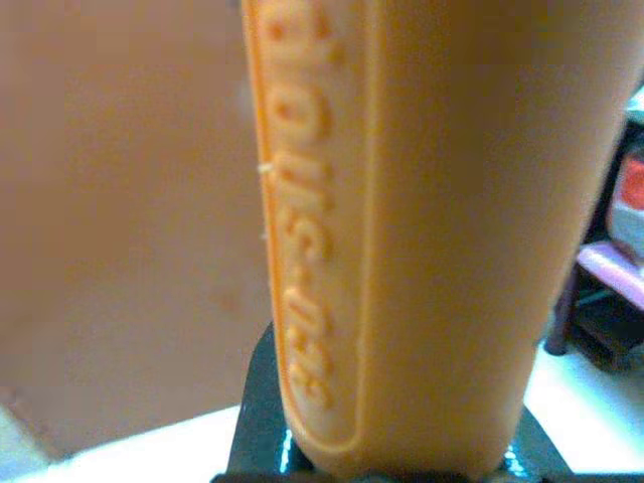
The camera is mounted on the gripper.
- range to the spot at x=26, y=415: 91.7 centimeters
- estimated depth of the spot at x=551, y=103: 4.3 centimeters
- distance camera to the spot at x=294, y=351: 6.7 centimeters
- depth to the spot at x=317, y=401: 6.7 centimeters
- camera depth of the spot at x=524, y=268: 5.2 centimeters
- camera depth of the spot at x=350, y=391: 6.2 centimeters
